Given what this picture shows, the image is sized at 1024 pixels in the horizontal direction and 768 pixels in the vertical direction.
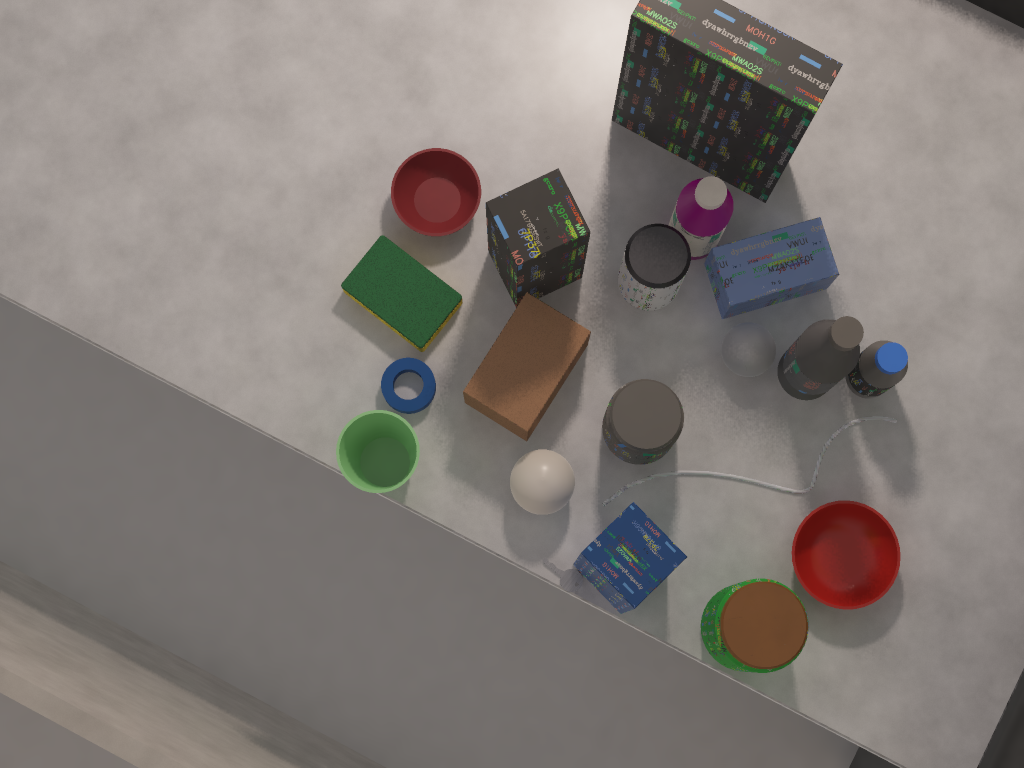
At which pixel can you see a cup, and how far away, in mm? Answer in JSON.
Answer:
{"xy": [377, 451], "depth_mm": 1817}

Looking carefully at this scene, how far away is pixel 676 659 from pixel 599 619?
12.1 centimetres

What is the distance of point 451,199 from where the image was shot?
185.9 centimetres

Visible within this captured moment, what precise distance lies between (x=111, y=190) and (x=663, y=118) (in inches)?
23.34

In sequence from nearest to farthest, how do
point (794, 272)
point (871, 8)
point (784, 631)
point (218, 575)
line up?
point (784, 631) → point (794, 272) → point (871, 8) → point (218, 575)

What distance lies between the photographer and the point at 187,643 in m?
2.44

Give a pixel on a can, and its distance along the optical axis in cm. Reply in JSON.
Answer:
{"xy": [653, 266], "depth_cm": 172.7}

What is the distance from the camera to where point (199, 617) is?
2443 mm

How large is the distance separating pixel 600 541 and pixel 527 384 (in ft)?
0.72

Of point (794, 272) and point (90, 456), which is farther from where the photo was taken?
point (90, 456)

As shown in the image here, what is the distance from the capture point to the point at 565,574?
1.80 metres

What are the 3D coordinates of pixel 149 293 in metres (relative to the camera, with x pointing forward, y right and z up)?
(1.847, -0.384, 0.096)

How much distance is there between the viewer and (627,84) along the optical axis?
68.60 inches

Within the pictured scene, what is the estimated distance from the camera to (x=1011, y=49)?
1.89 metres

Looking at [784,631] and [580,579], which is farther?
[580,579]

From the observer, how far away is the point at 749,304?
70.74 inches

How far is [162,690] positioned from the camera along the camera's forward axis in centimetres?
196.6

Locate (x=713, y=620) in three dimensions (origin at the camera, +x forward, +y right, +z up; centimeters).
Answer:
(167.6, 19.4, -22.7)

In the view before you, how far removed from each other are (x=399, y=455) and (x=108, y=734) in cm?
43.9
